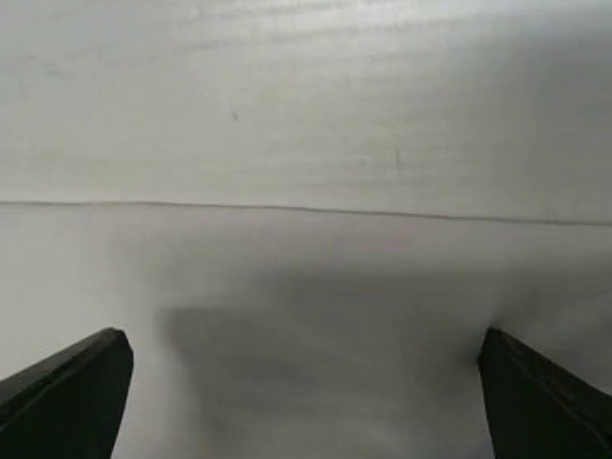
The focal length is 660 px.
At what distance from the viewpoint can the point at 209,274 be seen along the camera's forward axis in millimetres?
159

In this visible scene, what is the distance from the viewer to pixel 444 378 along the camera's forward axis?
150 mm

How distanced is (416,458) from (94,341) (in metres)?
0.082

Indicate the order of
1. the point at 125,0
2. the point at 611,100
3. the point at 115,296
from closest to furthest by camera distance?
the point at 611,100
the point at 125,0
the point at 115,296

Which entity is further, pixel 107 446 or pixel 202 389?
pixel 202 389

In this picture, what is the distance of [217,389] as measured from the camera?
169 millimetres

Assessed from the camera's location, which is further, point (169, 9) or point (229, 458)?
point (229, 458)

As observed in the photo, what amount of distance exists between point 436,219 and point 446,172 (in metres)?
0.010

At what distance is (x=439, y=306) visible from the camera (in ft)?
0.476

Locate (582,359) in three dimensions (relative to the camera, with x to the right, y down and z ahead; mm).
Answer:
(61, 29, 139)

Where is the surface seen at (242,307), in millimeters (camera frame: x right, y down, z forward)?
(-15, 19, 159)

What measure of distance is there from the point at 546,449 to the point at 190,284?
0.092m

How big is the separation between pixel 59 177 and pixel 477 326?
106 millimetres

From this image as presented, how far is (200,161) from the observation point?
15.1 cm

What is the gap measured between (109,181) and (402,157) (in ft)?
0.233

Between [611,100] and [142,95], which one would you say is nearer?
[611,100]

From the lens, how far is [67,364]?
0.390 ft

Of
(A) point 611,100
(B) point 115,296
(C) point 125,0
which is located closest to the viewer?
(A) point 611,100

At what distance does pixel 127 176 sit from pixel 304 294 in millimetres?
51

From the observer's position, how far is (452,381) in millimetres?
149

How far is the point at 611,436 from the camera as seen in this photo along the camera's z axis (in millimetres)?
84

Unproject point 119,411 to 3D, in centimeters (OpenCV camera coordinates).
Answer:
(-4.1, 4.0, 14.3)

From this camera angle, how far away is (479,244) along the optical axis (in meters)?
0.139
